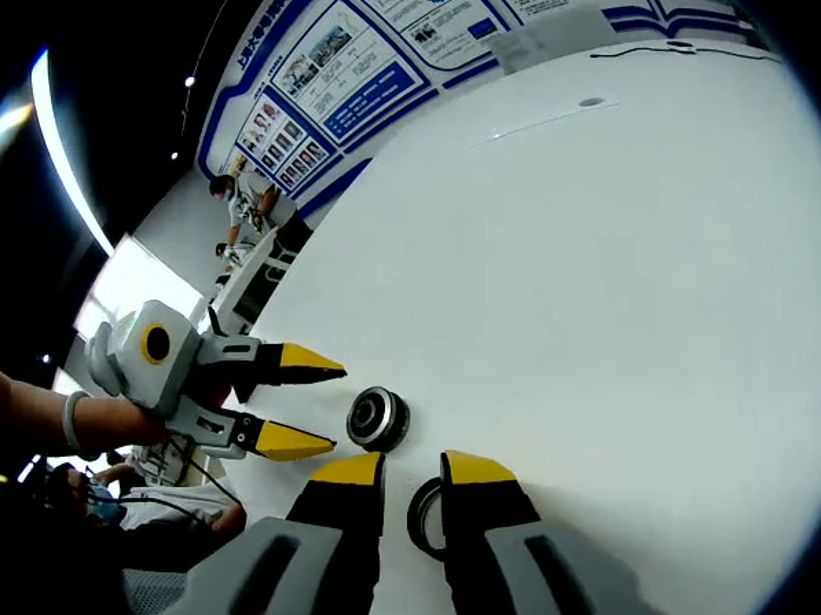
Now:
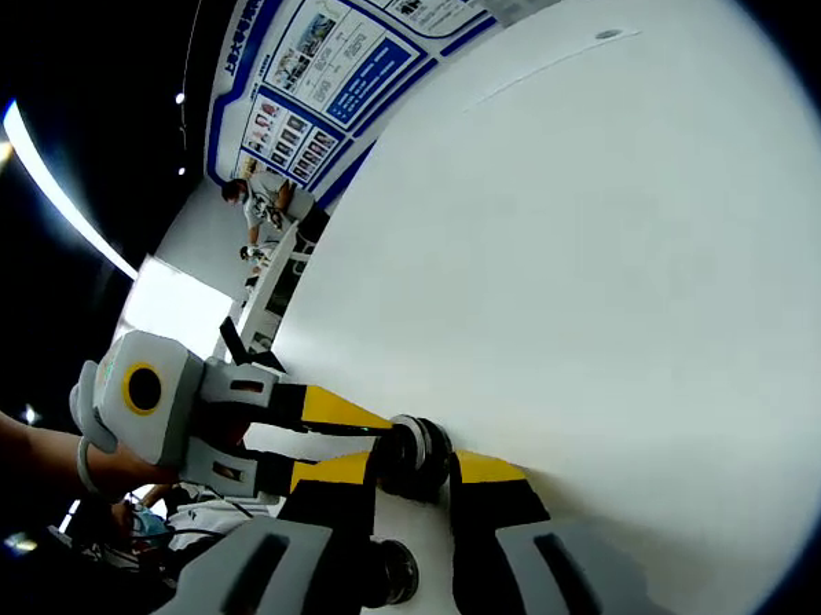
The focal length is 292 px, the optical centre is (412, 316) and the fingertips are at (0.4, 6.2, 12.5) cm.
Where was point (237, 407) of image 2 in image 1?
[226, 367]
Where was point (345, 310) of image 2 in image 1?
[329, 314]
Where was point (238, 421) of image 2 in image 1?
[223, 384]
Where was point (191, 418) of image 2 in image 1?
[187, 377]
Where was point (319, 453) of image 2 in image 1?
[287, 415]
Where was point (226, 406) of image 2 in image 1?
[216, 367]
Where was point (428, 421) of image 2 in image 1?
[399, 398]
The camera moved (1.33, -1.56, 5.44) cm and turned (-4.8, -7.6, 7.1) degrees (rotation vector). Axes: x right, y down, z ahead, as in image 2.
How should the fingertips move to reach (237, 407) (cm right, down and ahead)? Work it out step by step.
Match in image 1: (226, 367)
Lens distortion: too large to triangulate
Depth by eye ≈ 14.5 cm
Right of the camera ≈ -10.4 cm
Down from the camera ≈ 5.4 cm
Offset = (right, down, depth) − fingertips = (-10.4, 5.4, 14.5) − (0.4, 6.2, 12.5) = (-10.8, -0.8, 2.0) cm
If I closed now, would that point be between the fingertips? no
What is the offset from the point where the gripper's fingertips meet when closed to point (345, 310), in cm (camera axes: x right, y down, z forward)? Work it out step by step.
Match in image 1: (329, 314)
Lens distortion: too large to triangulate
Depth by eye ≈ 31.5 cm
Right of the camera = (x − centre x) × depth / focal length = (345 − 412) × 31.5 / 292 = -7.2 cm
Down from the camera = (y − centre y) × depth / focal length = (310 − 316) × 31.5 / 292 = -0.6 cm
Offset = (right, down, depth) − fingertips = (-7.2, -0.6, 31.5) − (0.4, 6.2, 12.5) = (-7.6, -6.8, 19.0) cm
If I closed now, would that point be between the fingertips? no
